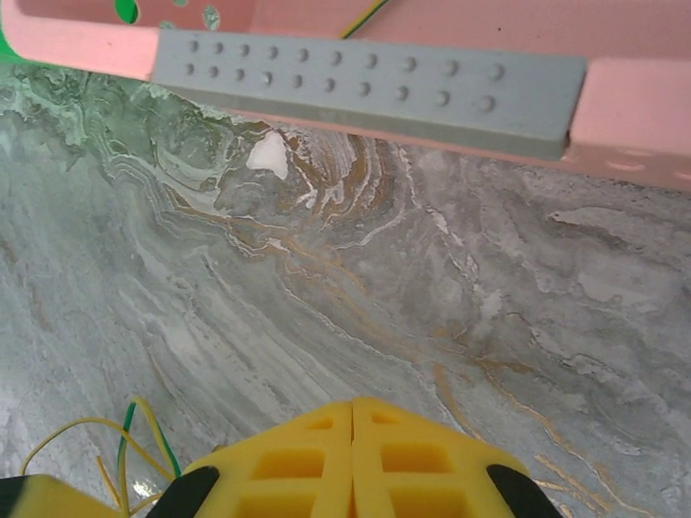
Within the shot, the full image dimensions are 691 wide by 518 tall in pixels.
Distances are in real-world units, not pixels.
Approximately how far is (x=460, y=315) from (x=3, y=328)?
266mm

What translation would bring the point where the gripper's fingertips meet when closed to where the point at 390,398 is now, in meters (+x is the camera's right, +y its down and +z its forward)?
(0.014, 0.013, 0.053)

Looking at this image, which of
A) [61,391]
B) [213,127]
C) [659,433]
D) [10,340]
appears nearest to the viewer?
[659,433]

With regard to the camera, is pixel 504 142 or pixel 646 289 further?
pixel 646 289

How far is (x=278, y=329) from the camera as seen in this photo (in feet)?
0.550

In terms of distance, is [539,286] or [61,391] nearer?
[539,286]

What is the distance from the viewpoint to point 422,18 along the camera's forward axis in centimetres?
14.6

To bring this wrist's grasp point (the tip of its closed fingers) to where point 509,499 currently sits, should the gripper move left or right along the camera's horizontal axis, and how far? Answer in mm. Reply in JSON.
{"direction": "right", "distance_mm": 20}

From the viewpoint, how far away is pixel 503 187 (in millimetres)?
135

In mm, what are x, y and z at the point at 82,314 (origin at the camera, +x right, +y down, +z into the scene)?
(-138, 29, 219)

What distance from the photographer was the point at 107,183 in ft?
0.709

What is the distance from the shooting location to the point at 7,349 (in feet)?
0.806

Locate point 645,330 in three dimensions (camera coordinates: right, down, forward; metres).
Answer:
(0.083, 0.020, 0.117)

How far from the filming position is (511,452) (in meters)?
0.130

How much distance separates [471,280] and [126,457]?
0.181 meters

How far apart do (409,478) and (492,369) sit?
0.082 m

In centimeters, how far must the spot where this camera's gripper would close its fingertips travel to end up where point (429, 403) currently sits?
5.6

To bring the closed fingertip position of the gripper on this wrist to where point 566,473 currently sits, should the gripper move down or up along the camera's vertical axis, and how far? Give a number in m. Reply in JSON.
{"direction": "down", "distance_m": 0.028}

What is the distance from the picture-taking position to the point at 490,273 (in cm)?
13.5

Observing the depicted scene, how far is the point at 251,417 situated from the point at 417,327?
8.0cm

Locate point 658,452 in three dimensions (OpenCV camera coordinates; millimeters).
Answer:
(85, 53, 114)

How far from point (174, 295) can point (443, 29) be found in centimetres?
15.5

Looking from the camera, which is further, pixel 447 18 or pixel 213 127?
pixel 213 127

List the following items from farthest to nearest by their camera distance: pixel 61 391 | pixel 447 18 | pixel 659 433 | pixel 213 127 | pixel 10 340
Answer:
pixel 10 340 > pixel 61 391 > pixel 213 127 > pixel 447 18 > pixel 659 433

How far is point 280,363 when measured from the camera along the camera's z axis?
0.166 metres

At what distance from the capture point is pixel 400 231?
149mm

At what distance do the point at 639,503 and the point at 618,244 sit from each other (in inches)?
2.83
